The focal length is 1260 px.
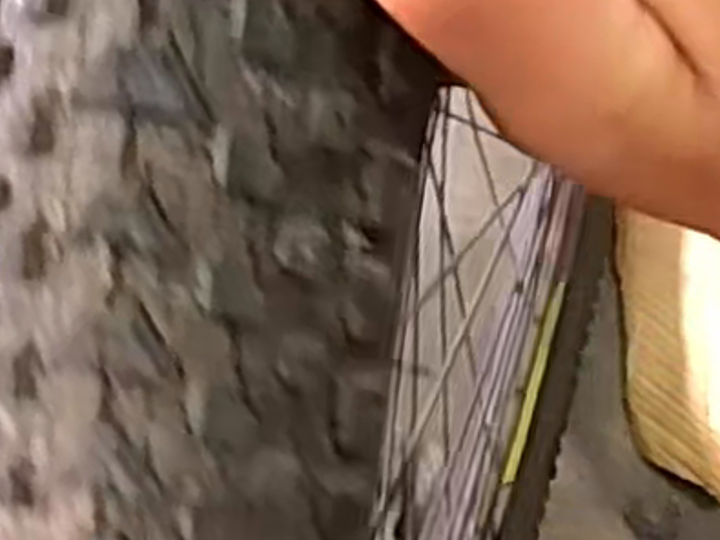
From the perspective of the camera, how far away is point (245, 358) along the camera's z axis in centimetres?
15.9

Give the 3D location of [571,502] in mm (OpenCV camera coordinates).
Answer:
(130, 144, 768)

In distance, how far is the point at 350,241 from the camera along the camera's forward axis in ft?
0.532

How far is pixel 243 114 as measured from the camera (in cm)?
15.0

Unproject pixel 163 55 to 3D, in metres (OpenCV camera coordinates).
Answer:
(-0.021, -0.024, 0.149)

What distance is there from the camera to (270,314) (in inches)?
6.20

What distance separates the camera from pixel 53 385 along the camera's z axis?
0.535ft

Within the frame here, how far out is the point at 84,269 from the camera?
157mm

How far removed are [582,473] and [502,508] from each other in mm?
126

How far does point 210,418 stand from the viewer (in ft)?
0.523

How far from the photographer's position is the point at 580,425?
2.506ft

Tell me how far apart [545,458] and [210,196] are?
57.5 centimetres

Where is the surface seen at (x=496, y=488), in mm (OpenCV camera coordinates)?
(72, 114, 655)

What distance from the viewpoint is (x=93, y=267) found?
0.513ft
